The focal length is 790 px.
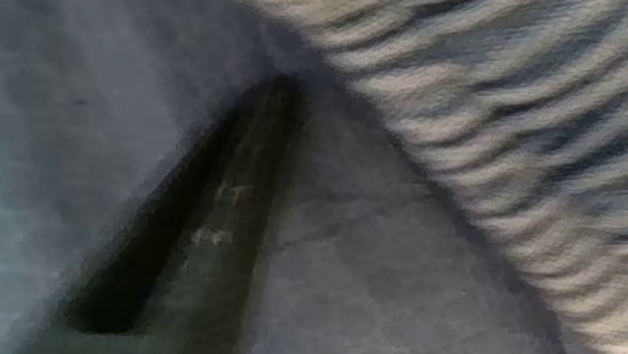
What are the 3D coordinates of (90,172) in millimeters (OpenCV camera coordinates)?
(-35, -1, 141)

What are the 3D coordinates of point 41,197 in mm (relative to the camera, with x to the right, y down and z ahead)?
(-42, 3, 140)

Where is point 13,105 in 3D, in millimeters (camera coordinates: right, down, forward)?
(-46, -12, 137)

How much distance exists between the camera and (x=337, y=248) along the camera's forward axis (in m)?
0.155

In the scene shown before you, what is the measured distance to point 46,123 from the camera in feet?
0.455

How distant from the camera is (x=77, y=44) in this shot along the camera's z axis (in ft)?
0.440

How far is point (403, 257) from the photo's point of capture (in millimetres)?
158

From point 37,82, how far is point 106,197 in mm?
21

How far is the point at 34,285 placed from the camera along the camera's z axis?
0.140 m

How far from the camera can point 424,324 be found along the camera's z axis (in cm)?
16.0

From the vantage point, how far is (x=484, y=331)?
0.164 metres

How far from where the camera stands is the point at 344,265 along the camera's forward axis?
156 millimetres

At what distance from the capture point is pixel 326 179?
149mm
